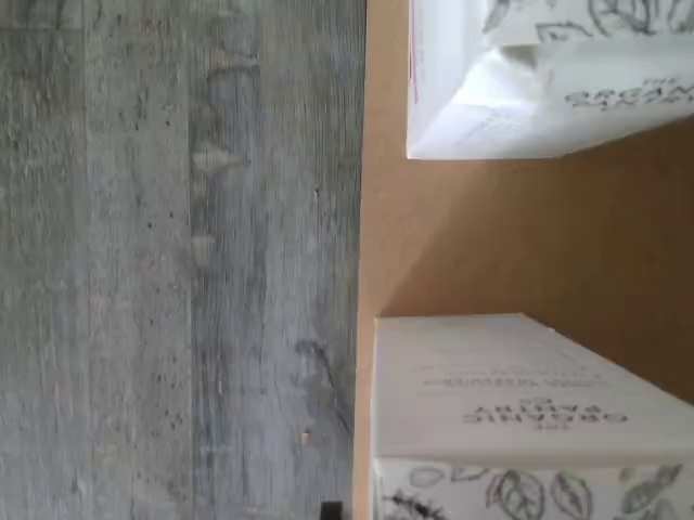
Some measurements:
[request] What's the camera's distance to the spot at pixel (536, 471) (inches)? Digits only.
[reply] 4.1
[request] Find which of the spot at pixel (90, 411) and the spot at pixel (384, 178) lies farther from the camera.
[reply] spot at pixel (90, 411)
[request] What's the distance from my viewpoint to the spot at pixel (303, 314) (inches)? Digits only.
[reply] 14.2
[request] How much is the distance from the spot at pixel (90, 411) to the spot at pixel (303, 314) (inches)? Digits only.
[reply] 5.1
[request] am i right that the spot at pixel (423, 420) is further from camera than the spot at pixel (564, 463)
(Y/N)
[reply] Y
